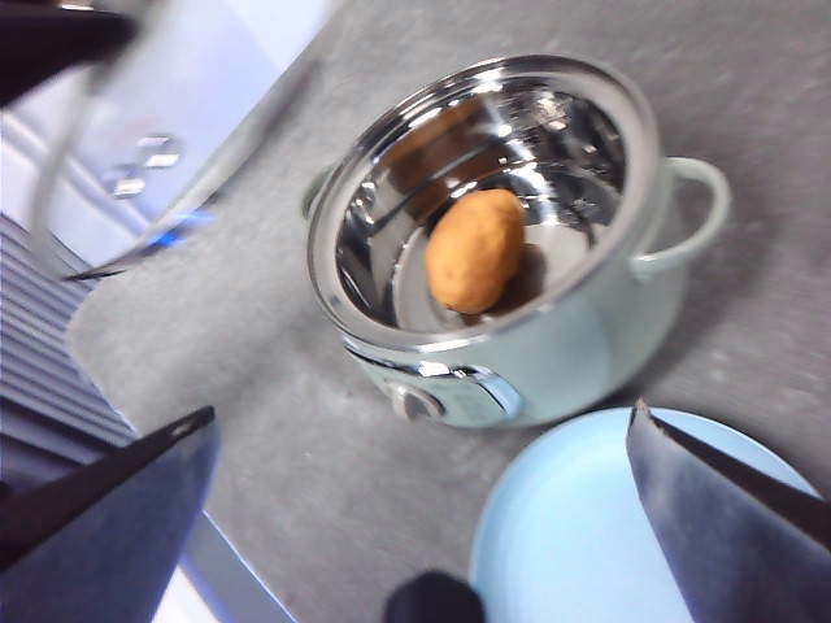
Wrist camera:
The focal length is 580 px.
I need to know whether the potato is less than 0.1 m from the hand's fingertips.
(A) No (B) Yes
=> A
